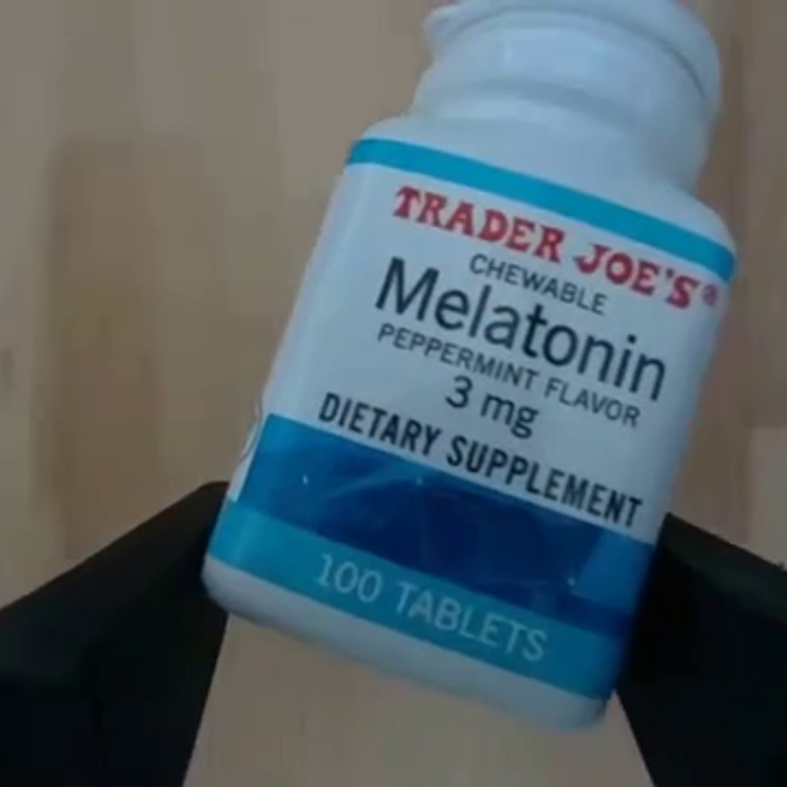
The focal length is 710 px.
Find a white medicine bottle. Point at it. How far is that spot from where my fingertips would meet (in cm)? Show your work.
Where the fingertips would meet: at (413, 523), depth ≈ 11.0 cm
White medicine bottle: at (486, 374), depth ≈ 7.5 cm
Forward = object depth - fingertip depth = 7.5 - 11.0 = -3.5 cm
Right of the fingertips ≈ 0.5 cm
Down from the fingertips ≈ -2.2 cm
Total distance = sqrt(forward^2 + right^2 + down^2) = sqrt((-3.5)^2 + 0.5^2 + (-2.2)^2) = 4.2 cm
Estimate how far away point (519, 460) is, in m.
0.075
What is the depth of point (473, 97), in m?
0.081
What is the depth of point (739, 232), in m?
0.144
